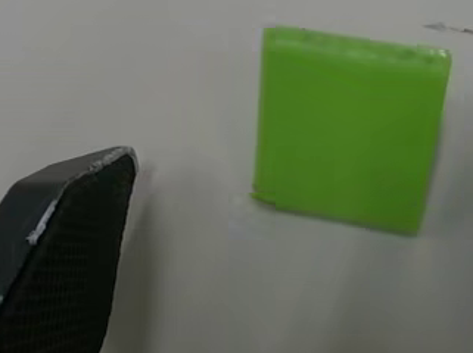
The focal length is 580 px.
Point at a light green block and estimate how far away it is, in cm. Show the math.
Pixel: (349, 106)
Edges: (260, 118), (435, 142)
Size in the image = sqrt((435 - 260)^2 + (142 - 118)^2) = 177 px
Actual size ≈ 2.9 cm
Distance = focal length * actual size / size in the image = 580 * 2.9 / 177 = 9.5 cm
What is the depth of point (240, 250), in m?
0.102
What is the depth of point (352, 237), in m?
0.103
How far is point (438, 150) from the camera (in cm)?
11.3
